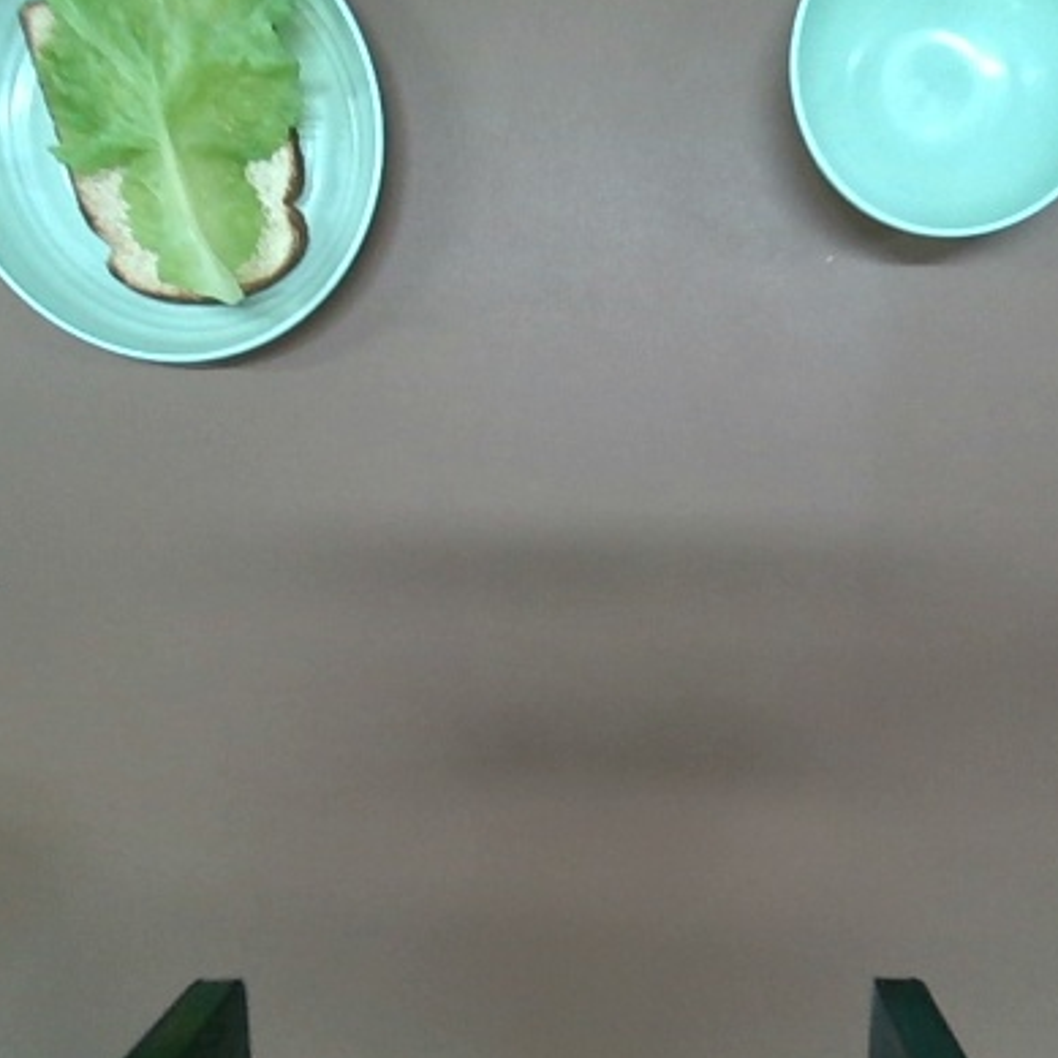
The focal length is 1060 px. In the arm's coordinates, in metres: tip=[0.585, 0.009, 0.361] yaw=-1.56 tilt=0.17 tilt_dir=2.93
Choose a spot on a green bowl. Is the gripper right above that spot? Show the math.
Green bowl: pixel (956, 63)
Where the gripper would land: (634, 547)
Offset right in the picture ≈ 0.143 m
Offset up in the picture ≈ 0.213 m
Picture right, in the arm's axes = (cos(yaw), sin(yaw)) = (cos(-1.56), sin(-1.56)) = (0.011, -1.000)
Picture up, in the arm's axes = (-sin(yaw), cos(yaw)) = (1.000, 0.011)
Move = offset right × picture right + offset up × picture up = 0.143 × (0.011, -1.000) + 0.213 × (1.000, 0.011) = (0.215, -0.141) m
New position = tip + move = (0.585, 0.009) + (0.215, -0.141) = (0.800, -0.132) m
Distance to move = √(0.215² + (-0.141)²) = 0.257 m
Lined up (within 0.02 m)? 0.257 ≥ 0.02, so no
